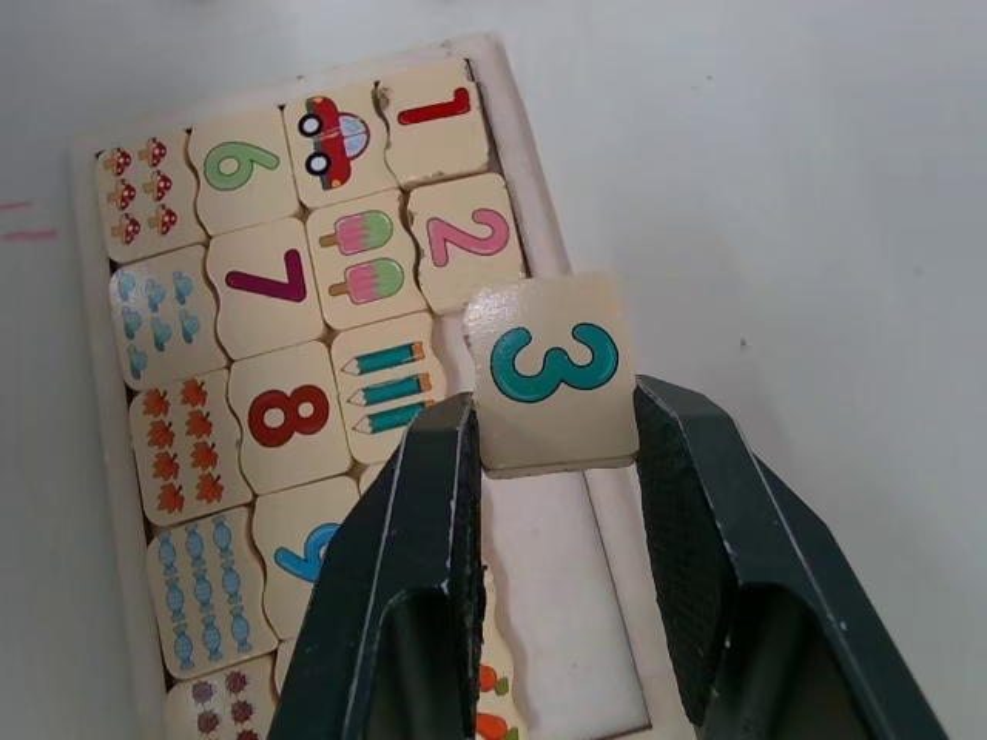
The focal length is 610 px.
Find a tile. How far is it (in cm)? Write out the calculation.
Pixel: (546, 339)
Edge pixels: (540, 280), (564, 469)
Size in the image = √((564 - 540)² + (469 - 280)²) = 191 px
True size ≈ 3.3 cm
Depth = focal length × true size / size in the image = 610 × 3.3 / 191 = 10.5 cm
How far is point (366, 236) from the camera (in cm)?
16.5
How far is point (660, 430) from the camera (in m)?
0.085
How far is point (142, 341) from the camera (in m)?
0.164
